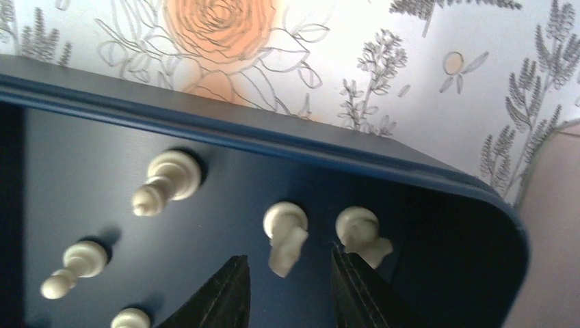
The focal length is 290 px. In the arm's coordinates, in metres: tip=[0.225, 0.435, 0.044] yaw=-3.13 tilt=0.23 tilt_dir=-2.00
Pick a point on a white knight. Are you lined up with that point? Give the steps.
White knight: at (284, 240)
Going straight down, the gripper lands at: (296, 266)
Offset right in the picture ~ -0.003 m
Offset up in the picture ~ 0.007 m
Picture right, in the arm's axes = (cos(yaw), sin(yaw)) = (cos(-3.13), sin(-3.13)) = (-1.000, -0.012)
Picture up, in the arm's axes = (-sin(yaw), cos(yaw)) = (0.012, -1.000)
Move = offset right * picture right + offset up * picture up = -0.003 * (-1.000, -0.012) + 0.007 * (0.012, -1.000) = (0.003, -0.007) m
Goal = tip + move = (0.225, 0.435) + (0.003, -0.007) = (0.228, 0.428) m
Distance to move = sqrt(0.003**2 + (-0.007)**2) = 0.008 m
Lined up (within 0.02 m)? 0.008 < 0.02, so yes
